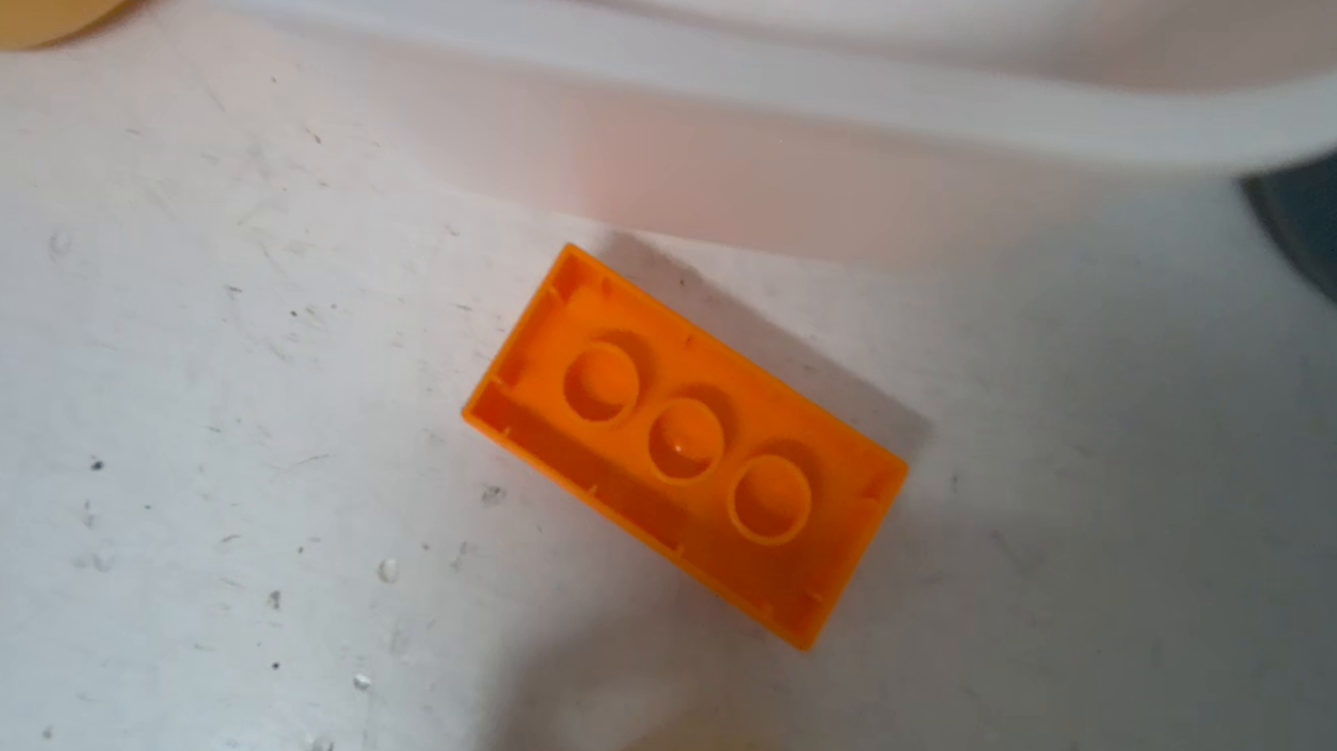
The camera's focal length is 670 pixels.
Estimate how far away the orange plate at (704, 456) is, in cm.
10.4
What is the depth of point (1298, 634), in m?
0.12
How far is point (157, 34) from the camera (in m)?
0.13
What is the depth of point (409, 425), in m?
0.12
